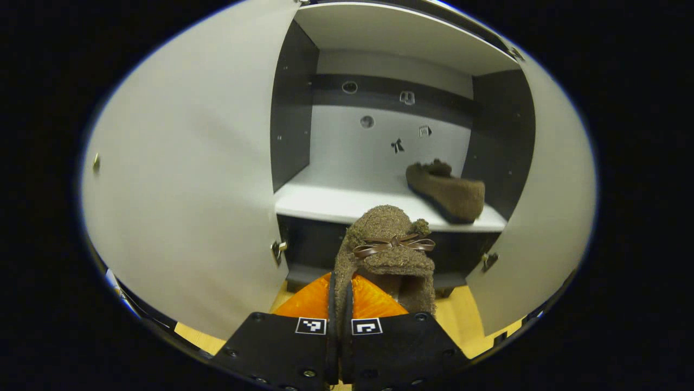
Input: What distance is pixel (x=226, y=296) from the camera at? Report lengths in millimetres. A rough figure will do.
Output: 137
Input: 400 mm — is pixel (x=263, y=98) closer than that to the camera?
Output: yes
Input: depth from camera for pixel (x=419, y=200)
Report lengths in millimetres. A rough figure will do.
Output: 340
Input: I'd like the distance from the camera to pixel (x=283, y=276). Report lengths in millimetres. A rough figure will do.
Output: 324
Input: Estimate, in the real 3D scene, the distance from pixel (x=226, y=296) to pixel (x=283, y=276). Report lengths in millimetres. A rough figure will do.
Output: 196
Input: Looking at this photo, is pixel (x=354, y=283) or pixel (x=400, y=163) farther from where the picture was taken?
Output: pixel (x=400, y=163)
